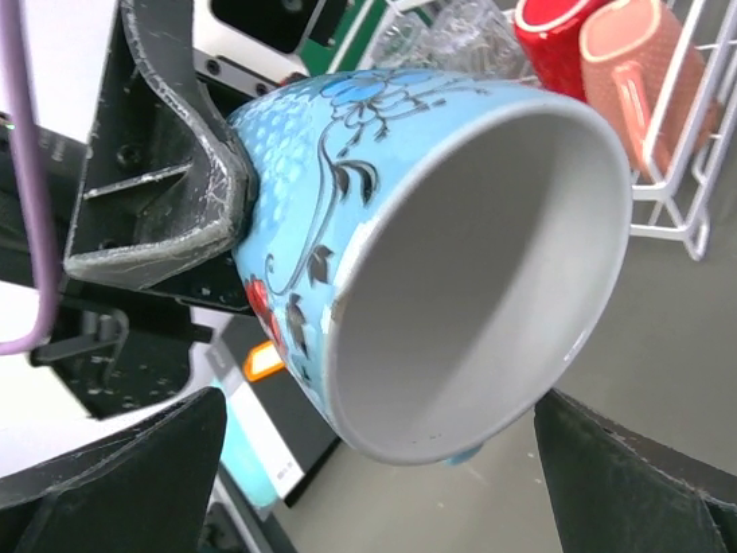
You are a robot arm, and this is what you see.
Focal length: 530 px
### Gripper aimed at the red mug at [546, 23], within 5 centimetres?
no

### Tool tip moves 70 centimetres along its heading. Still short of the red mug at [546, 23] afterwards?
no

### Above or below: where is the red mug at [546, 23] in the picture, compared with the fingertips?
above

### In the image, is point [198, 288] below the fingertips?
no

